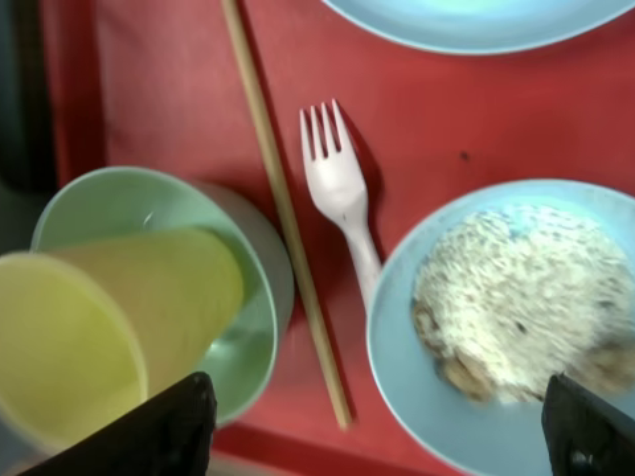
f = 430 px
required lateral move for the yellow-green plastic cup at (122, 295)	left
pre-approach fingertip alignment for the white plastic fork at (334, 172)	0.020m to the left, 0.018m up
distance from fingertips to the bowl at (483, 436)	0.121m
the yellow-green plastic cup at (122, 295) depth from viewpoint	0.140m
